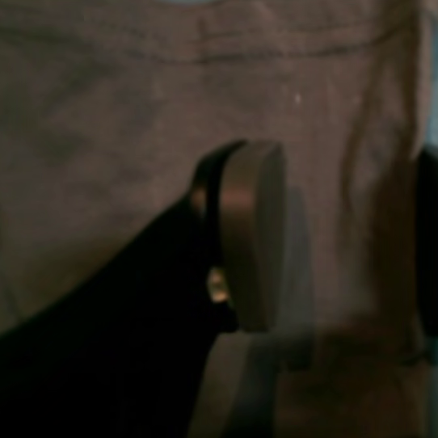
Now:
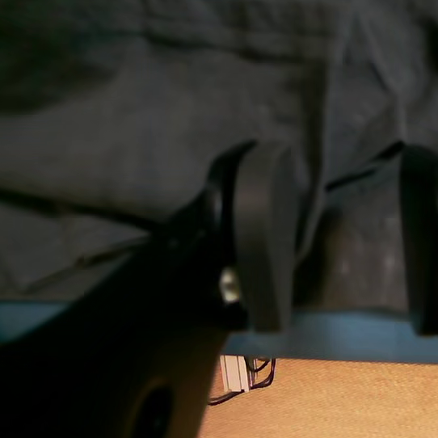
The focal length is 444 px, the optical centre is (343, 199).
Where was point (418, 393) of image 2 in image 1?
out of view
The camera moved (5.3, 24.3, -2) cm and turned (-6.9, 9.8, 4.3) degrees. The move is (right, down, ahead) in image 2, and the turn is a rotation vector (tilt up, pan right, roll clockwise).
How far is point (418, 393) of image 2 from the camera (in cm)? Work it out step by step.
Same point in image 1: out of view, so can't triangulate
Depth by eye ≈ 96.6 cm
